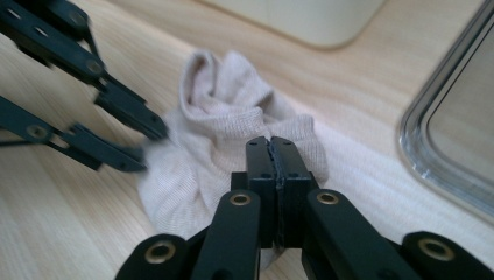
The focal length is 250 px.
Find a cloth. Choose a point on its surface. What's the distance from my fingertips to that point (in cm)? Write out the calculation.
Where the fingertips would meet: at (266, 154), depth ~ 11.2 cm
Cloth: at (232, 110), depth ~ 11.5 cm
Forward = object depth - fingertip depth = 11.5 - 11.2 = 0.3 cm
Right of the fingertips ~ -1.5 cm
Down from the fingertips ~ -2.0 cm
Distance = sqrt(forward**2 + right**2 + down**2) = sqrt(0.3**2 + (-1.5)**2 + (-2.0)**2) = 2.5 cm
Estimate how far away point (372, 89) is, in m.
0.154
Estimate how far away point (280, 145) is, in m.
0.091
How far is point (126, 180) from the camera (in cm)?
14.8
